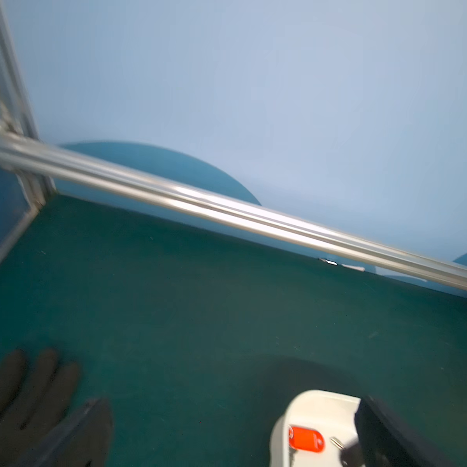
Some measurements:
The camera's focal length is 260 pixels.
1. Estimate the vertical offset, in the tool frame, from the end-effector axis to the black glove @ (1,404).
15.0 cm down
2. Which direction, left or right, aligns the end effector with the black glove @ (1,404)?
Left
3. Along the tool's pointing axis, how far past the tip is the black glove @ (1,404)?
9.6 cm
